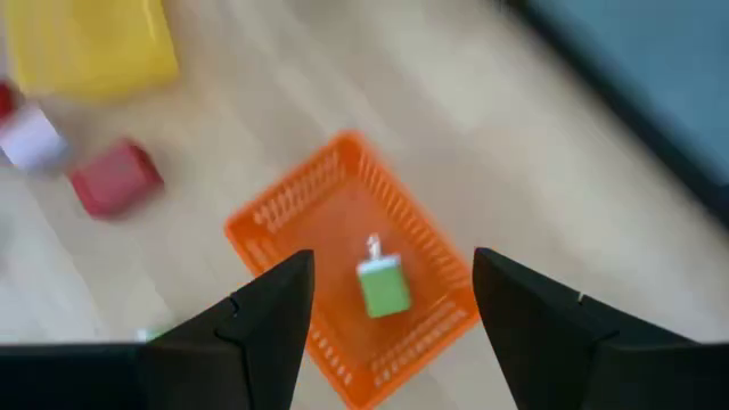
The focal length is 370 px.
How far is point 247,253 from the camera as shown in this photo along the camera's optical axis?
249 mm

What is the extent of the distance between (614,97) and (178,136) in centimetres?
37.9

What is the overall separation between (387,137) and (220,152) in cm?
14.7

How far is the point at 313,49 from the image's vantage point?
13.26 inches

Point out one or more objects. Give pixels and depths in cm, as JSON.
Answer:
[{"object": "small green block", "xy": [383, 284], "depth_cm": 26.1}]

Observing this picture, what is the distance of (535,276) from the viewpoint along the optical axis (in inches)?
3.31

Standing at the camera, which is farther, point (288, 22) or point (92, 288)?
point (288, 22)

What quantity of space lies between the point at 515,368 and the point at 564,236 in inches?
9.60

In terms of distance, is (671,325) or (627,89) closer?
(671,325)

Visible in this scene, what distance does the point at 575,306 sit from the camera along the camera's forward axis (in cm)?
6.9

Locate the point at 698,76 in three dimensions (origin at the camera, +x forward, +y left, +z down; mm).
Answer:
(309, -282, -106)

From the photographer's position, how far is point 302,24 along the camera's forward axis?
0.34 metres

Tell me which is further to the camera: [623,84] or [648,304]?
[623,84]

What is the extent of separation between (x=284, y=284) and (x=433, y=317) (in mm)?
219

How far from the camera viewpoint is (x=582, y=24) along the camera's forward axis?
1.032 feet

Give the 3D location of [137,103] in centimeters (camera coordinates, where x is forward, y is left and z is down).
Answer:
(33.7, 20.8, -9.2)

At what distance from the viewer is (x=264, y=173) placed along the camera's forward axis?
31.7 cm

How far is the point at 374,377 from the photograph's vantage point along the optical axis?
254mm
